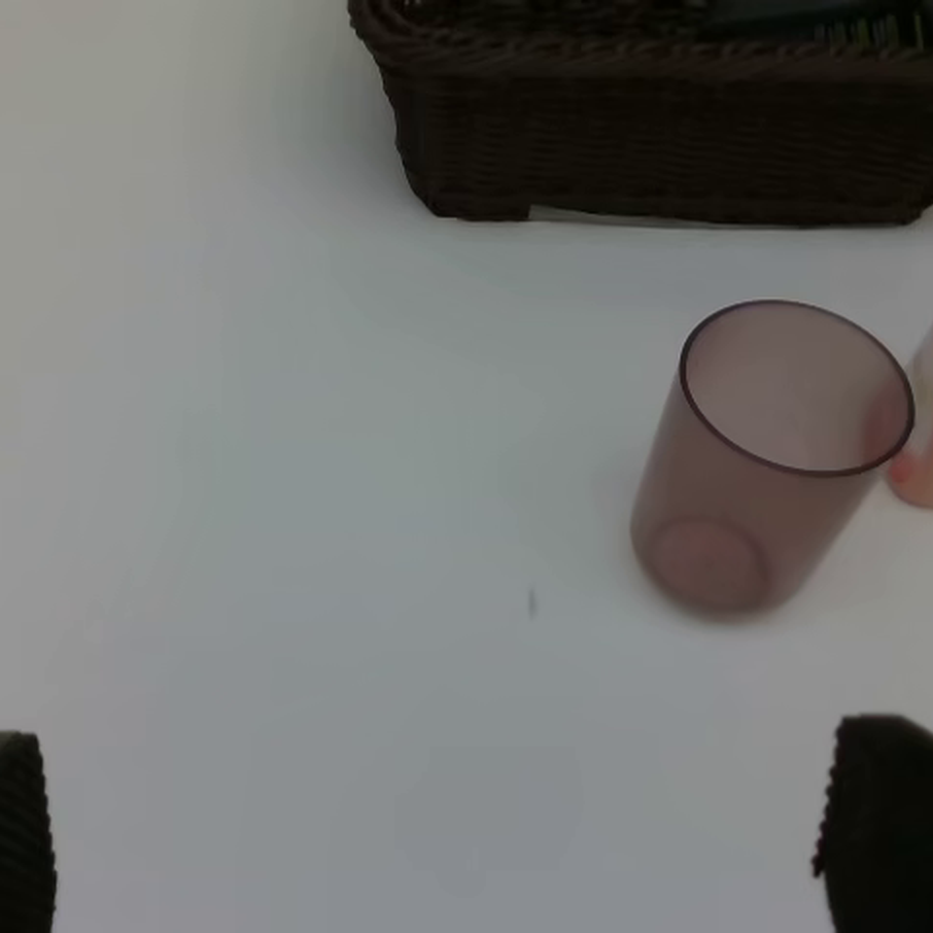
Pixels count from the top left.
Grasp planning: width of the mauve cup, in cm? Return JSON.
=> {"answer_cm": 6.8}
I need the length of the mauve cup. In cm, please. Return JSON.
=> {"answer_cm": 11.2}
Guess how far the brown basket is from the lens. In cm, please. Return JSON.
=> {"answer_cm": 48.6}
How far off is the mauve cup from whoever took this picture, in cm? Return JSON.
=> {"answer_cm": 41.2}
